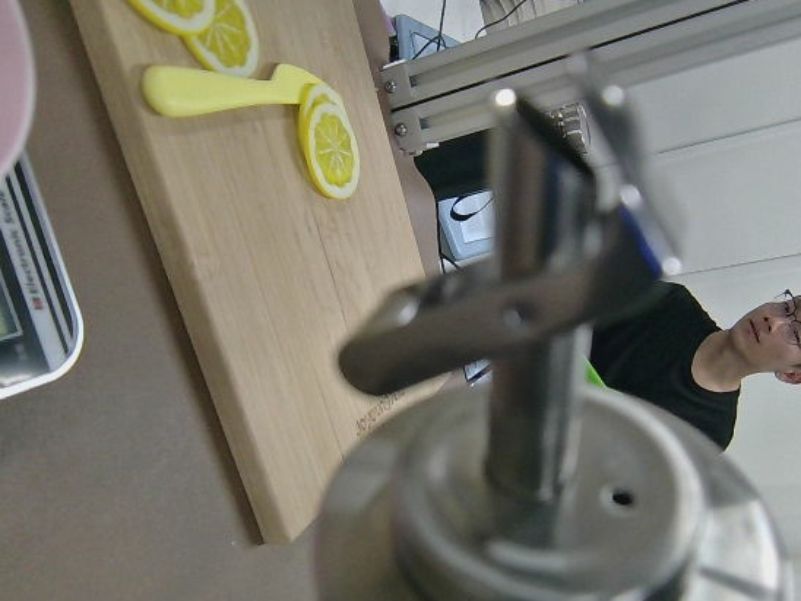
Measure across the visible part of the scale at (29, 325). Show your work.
Real span ≈ 7.8 cm
Edges: (29, 165), (29, 388)
Span in pixels = 388 - 165 = 223 px
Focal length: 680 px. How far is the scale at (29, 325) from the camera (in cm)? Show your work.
Distance = focal length · real span / span in pixels = 680 · 7.8 / 223 = 23.8 cm
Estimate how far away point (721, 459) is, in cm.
15.4
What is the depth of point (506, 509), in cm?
13.8
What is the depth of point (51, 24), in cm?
27.5
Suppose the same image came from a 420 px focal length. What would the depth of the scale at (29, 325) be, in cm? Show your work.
Distance = focal length · real span / span in pixels = 420 · 7.8 / 223 = 14.7 cm
